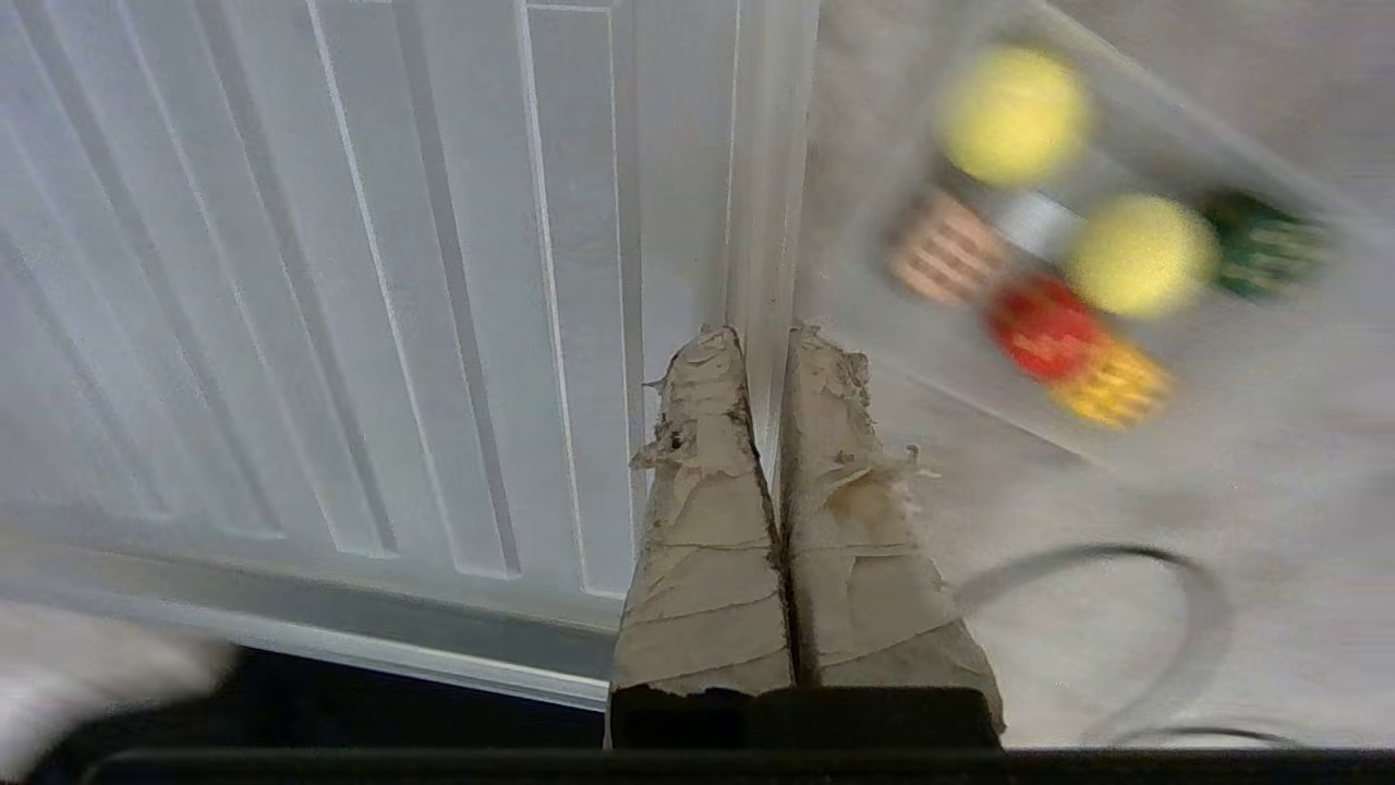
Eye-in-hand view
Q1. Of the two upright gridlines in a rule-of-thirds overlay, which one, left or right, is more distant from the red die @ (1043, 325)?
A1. left

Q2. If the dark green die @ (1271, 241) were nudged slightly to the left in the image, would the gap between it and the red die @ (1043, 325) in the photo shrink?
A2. yes

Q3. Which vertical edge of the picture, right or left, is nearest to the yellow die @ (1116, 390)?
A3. right

